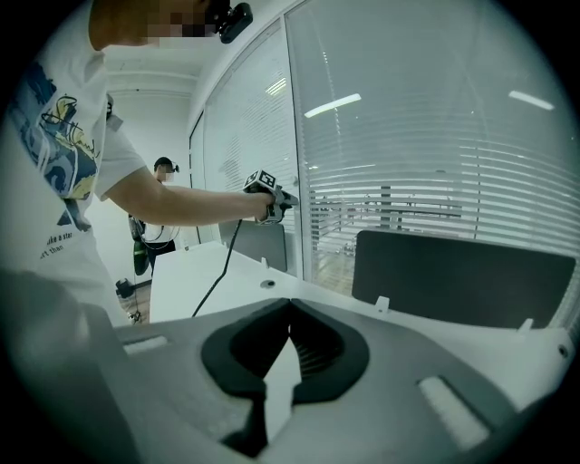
- How far apart, point to point, are the surface at (405,314) and the surface at (194,237)? Reply in plain English.
- The surface at (405,314) and the surface at (194,237) sit about 262.0 centimetres from each other.
- Which sits in front relative to the camera, the surface at (405,314) or the surface at (194,237)? Reply in plain English.
- Of the surface at (405,314) and the surface at (194,237), the lower depth value goes to the surface at (405,314).
- Please estimate how far the surface at (284,268) lies from the surface at (248,194). Reply in plain English.
- A straight line from the surface at (284,268) to the surface at (248,194) would be 39.5 centimetres long.
- Where along the depth axis is the surface at (286,133), counting from the camera? Reply in plain English.
- From where the picture was taken, the surface at (286,133) is about 48.4 centimetres away.
- For the surface at (192,314) and the surface at (191,175), whose distance to the camera is larger? Reply in plain English.
- Between the surface at (192,314) and the surface at (191,175), the greater distance from the camera belongs to the surface at (191,175).
- Find the depth of the surface at (284,268). Reply in plain English.
- Relative to the camera, the surface at (284,268) sits at a depth of 62.4 centimetres.
- please estimate depth for the surface at (248,194)
Reply in plain English.
- The surface at (248,194) sits 34.9 centimetres from the camera.
- Determine the distance from the surface at (191,175) to the surface at (192,314). Reply in plain English.
- The Euclidean distance from the surface at (191,175) to the surface at (192,314) measures 215.3 centimetres.
